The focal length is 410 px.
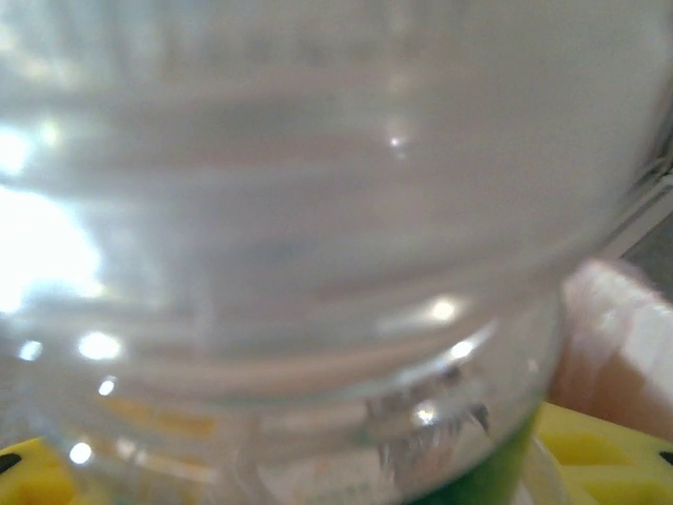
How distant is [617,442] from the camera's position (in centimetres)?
6.4

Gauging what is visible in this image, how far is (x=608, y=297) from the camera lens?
0.222 m

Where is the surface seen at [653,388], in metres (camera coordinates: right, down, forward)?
(0.172, 0.072, 0.218)

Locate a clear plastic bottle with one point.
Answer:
(315, 233)

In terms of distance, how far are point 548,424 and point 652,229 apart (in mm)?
576

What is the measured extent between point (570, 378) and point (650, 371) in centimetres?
7.4

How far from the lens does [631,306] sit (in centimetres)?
21.4

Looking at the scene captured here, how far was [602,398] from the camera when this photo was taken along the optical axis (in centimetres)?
25.6

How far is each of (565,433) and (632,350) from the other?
0.201m

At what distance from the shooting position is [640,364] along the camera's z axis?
0.726ft

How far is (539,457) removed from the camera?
2.39 inches

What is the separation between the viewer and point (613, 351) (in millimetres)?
240

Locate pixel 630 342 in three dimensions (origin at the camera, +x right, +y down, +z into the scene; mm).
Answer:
(164, 49, 225)

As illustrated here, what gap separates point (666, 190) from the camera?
21.45 inches
